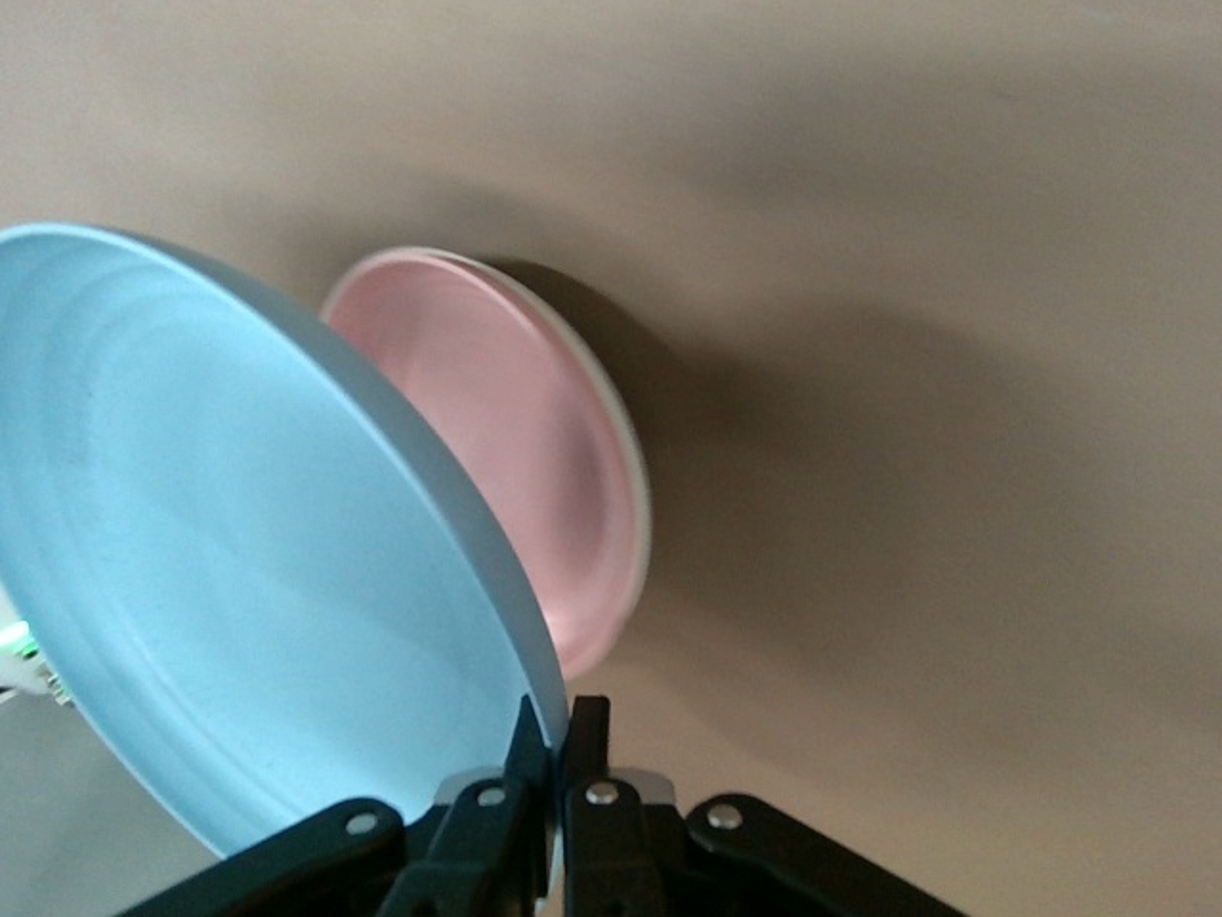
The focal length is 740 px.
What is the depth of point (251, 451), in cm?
16.5
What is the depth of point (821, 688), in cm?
29.5
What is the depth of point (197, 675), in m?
0.206
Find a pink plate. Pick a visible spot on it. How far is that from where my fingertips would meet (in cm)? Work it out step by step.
Where the fingertips would meet: at (567, 730), depth ≈ 16.4 cm
Pink plate: at (506, 383), depth ≈ 30.7 cm
Ahead = object depth − fingertip depth = 30.7 − 16.4 = 14.3 cm
Right of the fingertips ≈ -3.4 cm
Down from the fingertips ≈ -9.2 cm
Straight-line distance = √(ahead² + right² + down²) = √(14.3² + (-3.4)² + (-9.2)²) = 17.3 cm
